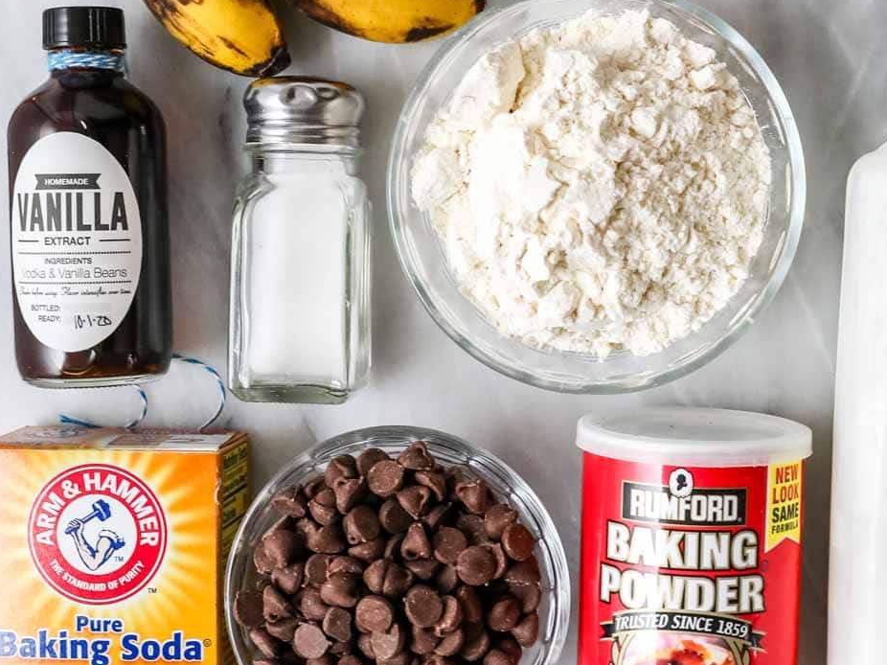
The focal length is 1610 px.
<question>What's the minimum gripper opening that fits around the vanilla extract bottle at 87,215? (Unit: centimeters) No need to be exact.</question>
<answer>Roughly 5 cm.</answer>
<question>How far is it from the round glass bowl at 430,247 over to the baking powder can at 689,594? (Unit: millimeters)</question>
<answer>Roughly 131 mm.</answer>
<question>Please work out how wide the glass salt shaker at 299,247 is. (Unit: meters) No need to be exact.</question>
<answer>Roughly 0.04 m.</answer>
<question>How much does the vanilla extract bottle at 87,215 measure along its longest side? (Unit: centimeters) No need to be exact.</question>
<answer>Roughly 11 cm.</answer>
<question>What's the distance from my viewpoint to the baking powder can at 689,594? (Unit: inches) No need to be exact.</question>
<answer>Roughly 18 in.</answer>
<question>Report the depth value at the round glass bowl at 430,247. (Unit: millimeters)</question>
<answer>Roughly 501 mm.</answer>
